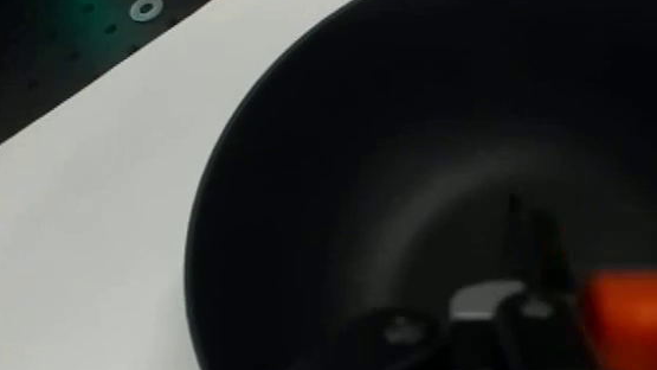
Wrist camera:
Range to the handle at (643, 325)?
I'd estimate 131mm.
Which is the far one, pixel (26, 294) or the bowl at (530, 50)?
Pixel (26, 294) is the farther one.
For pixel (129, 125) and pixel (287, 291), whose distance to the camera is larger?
It would be pixel (129, 125).
